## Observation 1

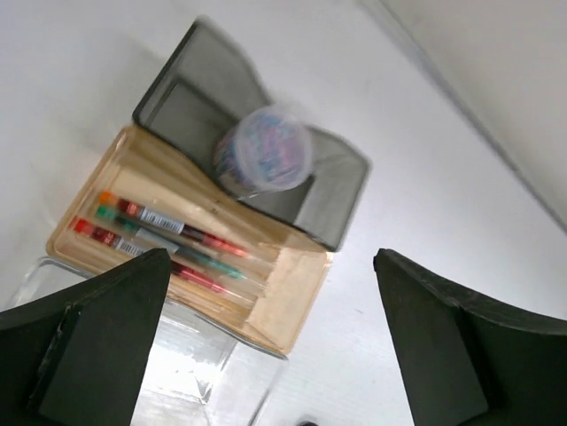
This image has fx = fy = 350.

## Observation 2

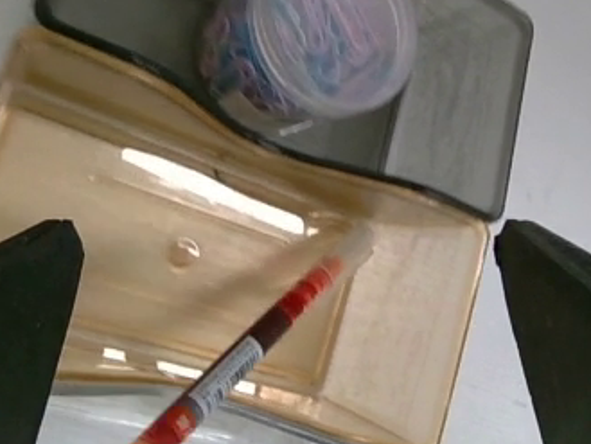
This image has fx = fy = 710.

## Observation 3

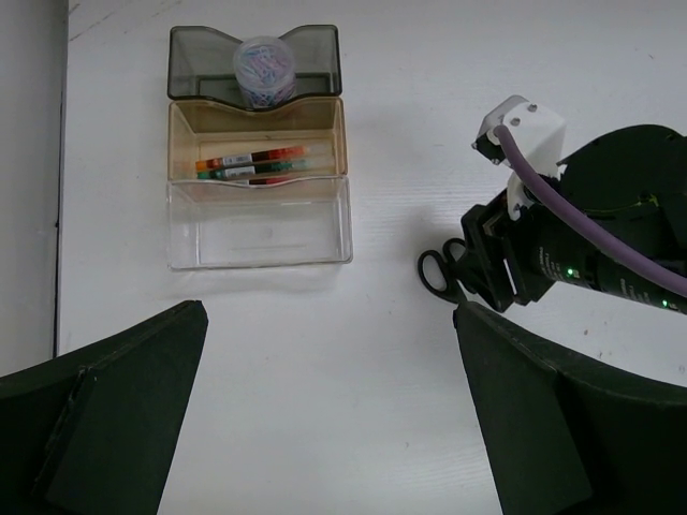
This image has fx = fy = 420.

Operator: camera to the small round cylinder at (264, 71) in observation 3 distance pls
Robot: 41.3 centimetres.
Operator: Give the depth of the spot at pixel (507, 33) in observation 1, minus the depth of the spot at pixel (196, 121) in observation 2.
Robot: 13.6 centimetres.
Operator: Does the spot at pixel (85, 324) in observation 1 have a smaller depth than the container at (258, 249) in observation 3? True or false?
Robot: True.
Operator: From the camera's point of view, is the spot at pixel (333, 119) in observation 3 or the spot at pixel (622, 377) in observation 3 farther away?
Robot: The spot at pixel (333, 119) in observation 3.
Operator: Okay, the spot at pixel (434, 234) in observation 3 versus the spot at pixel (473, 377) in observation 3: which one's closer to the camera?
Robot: The spot at pixel (473, 377) in observation 3.
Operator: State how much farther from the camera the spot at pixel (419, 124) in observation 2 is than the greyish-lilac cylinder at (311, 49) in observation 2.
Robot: 6.6 centimetres.
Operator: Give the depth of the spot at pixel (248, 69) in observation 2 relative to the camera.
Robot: 22.4 centimetres.
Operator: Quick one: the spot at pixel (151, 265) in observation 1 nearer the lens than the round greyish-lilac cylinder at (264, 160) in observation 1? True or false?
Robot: True.
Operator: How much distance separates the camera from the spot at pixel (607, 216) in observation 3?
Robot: 22.1 centimetres.
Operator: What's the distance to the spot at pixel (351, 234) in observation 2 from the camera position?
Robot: 28.6 centimetres.
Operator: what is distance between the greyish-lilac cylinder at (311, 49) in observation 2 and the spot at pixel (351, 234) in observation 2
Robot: 9.0 centimetres.
